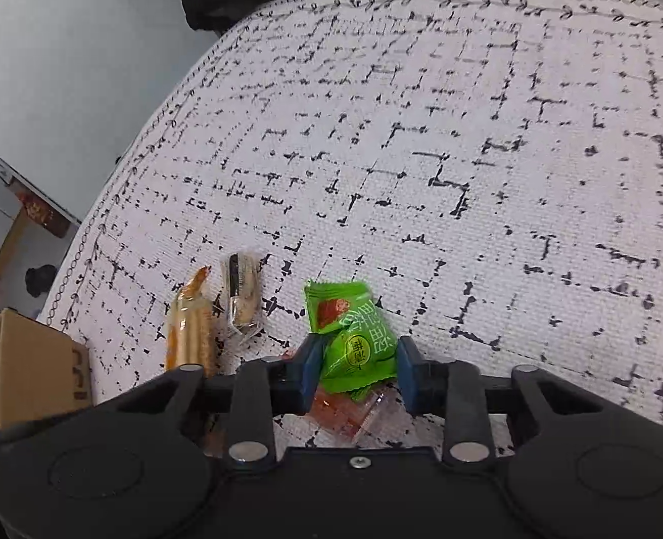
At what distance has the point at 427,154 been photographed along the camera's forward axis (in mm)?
217

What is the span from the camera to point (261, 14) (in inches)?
16.14

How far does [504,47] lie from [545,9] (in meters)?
0.07

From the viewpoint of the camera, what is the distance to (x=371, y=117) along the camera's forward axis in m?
0.25

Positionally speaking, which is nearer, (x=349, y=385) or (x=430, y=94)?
(x=349, y=385)

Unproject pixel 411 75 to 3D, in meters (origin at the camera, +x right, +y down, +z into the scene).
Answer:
(0.058, -0.146, 0.252)

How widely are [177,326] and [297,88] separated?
0.731 ft

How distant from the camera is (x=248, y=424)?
0.07 metres

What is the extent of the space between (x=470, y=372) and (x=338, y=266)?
13.1 cm

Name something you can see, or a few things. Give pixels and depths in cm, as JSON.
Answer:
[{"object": "red candy pack", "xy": [344, 412], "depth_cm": 15.8}, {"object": "green candy pack", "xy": [354, 344], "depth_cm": 13.7}]

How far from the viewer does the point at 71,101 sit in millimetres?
964

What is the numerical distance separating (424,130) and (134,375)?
0.27m

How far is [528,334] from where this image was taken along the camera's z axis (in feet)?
0.48

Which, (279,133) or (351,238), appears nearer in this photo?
(351,238)

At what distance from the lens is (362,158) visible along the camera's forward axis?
0.24 metres

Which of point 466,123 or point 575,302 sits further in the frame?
point 466,123

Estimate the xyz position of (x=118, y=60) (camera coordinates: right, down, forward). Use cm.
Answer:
(-77.7, -72.4, 103.5)

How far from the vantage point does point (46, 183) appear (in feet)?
3.27
